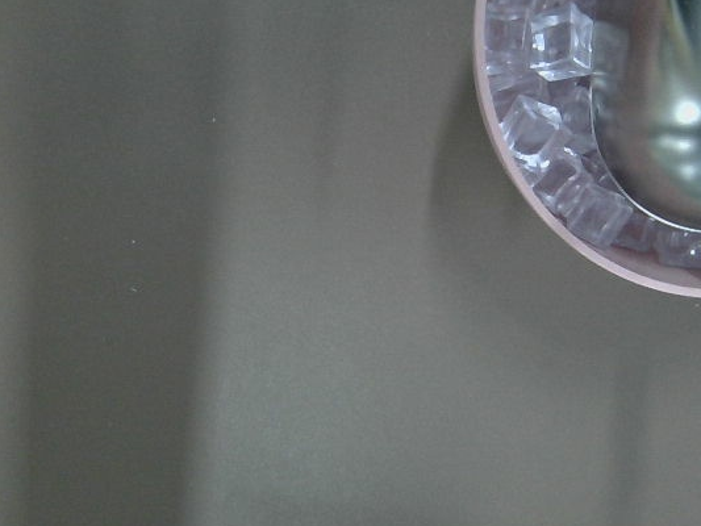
**How far does the camera sit from the surface at 457,19?**
30.7 cm.

**From where the camera stands, is the surface at 647,295 or the surface at 546,1 closer?**
The surface at 546,1.

**How far does the surface at 647,295 sit from the surface at 67,492?**
33.7 cm.

